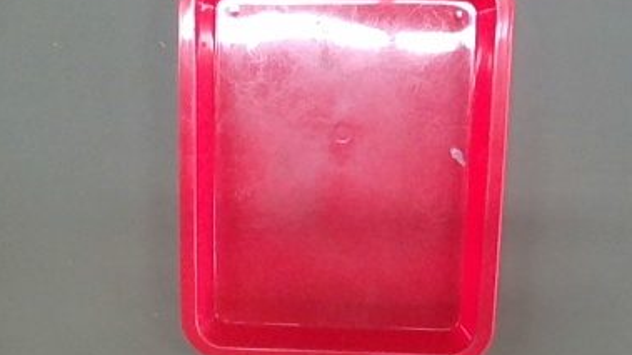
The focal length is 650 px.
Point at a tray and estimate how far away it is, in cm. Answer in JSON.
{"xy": [344, 84], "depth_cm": 54.5}
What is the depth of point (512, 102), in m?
0.545
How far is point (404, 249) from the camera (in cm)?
56.3
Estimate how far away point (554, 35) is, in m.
0.537
